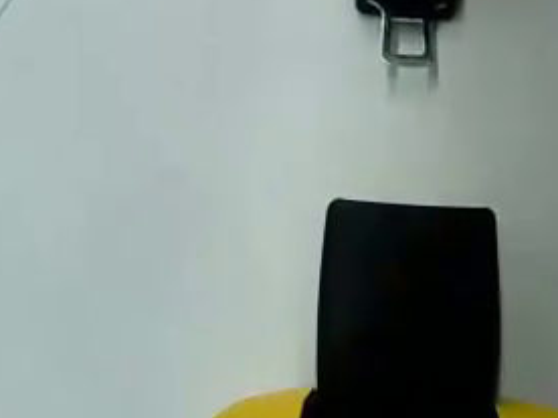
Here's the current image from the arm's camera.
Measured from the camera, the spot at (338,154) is 6.4 in away.
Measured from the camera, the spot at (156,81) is 7.8 in away.
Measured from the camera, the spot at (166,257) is 6.3 in away.
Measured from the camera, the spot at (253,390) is 5.4 in away.
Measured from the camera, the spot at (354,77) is 6.9 in away.
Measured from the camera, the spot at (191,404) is 5.5 in away.
